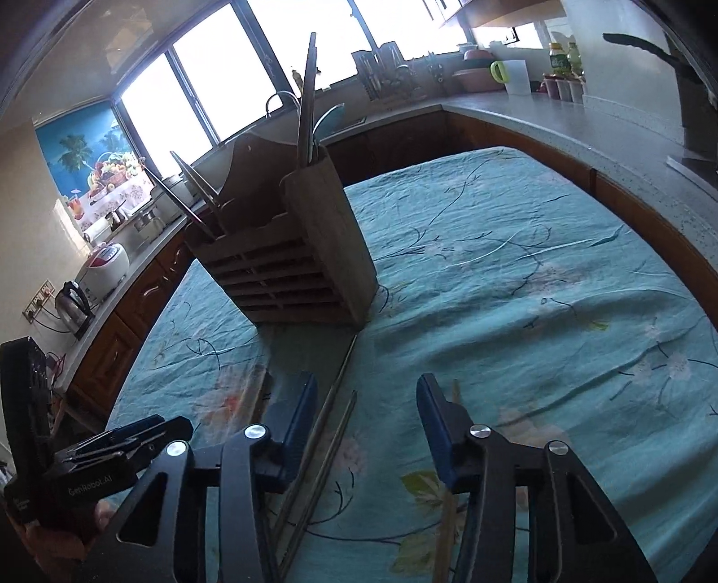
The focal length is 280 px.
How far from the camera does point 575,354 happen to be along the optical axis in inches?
5.57

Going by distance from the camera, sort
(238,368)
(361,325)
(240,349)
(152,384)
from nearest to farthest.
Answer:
(361,325) < (238,368) < (240,349) < (152,384)

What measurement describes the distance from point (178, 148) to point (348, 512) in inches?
97.64

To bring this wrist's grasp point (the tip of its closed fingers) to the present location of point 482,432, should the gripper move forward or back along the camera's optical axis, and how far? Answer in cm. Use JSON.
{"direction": "back", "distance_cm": 5.5}

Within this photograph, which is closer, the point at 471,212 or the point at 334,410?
the point at 334,410

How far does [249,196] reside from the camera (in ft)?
0.67

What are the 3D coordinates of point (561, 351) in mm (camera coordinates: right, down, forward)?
(131, 29, 148)

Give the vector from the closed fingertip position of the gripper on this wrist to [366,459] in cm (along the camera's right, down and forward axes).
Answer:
(0.0, 5.8, 2.4)

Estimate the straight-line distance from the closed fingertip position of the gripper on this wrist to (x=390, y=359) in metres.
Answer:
0.07

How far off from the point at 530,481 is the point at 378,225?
1.110ft

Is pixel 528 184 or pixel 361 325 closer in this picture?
pixel 361 325

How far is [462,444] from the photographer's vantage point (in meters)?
0.07

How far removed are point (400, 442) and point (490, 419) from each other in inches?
2.21

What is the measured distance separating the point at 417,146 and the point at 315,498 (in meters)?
1.24

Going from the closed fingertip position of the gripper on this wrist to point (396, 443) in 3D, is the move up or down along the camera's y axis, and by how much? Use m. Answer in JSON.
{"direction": "down", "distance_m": 0.047}

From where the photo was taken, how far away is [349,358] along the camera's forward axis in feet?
0.71

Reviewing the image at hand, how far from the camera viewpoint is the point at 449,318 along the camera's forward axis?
20.7 cm

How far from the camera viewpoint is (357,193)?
465 millimetres

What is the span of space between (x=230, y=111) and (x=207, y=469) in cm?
221.0

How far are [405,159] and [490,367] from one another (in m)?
1.16

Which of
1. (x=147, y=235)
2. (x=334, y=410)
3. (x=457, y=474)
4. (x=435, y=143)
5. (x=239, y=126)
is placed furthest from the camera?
(x=239, y=126)

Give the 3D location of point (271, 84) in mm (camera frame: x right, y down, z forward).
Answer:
(-633, -1509, 1335)

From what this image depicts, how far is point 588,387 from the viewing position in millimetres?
124

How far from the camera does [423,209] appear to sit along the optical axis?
1.138 feet

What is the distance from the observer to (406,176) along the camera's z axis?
1.468 ft

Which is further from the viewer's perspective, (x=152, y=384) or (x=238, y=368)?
(x=152, y=384)

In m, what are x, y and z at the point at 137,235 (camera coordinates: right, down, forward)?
(-1.523, -0.483, 1.334)
